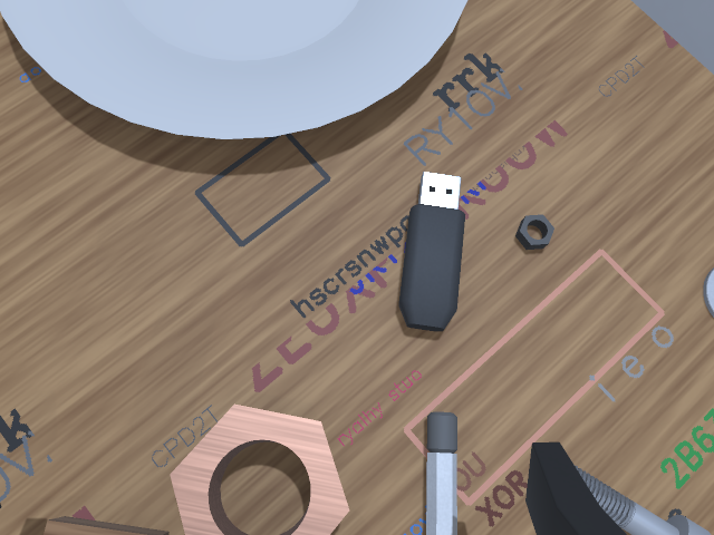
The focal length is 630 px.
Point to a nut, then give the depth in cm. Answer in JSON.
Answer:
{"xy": [214, 460], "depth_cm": 15.5}

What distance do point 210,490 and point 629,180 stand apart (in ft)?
0.522

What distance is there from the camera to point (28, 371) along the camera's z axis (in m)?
0.178

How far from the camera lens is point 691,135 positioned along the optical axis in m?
0.213

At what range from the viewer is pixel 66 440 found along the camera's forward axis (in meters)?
0.173

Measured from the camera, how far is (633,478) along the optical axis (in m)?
0.180

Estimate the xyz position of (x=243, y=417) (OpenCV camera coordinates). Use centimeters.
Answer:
(-2.8, 3.7, 15.8)

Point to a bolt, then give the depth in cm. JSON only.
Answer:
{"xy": [636, 514], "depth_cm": 16.6}

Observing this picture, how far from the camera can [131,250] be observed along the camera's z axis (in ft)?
0.624

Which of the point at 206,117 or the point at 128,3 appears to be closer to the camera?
the point at 206,117

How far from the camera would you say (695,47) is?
58.2 centimetres

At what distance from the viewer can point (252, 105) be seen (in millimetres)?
192

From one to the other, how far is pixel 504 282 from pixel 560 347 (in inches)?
0.99

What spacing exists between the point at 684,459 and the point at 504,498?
0.178 ft

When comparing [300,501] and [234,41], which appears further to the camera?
[234,41]

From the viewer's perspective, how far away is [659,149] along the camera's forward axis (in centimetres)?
21.1

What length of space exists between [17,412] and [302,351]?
8.0 cm

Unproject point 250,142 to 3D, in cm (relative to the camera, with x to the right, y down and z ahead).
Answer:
(-3.4, -4.0, 20.3)

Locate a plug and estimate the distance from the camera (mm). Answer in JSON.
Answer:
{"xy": [433, 254], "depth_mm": 185}
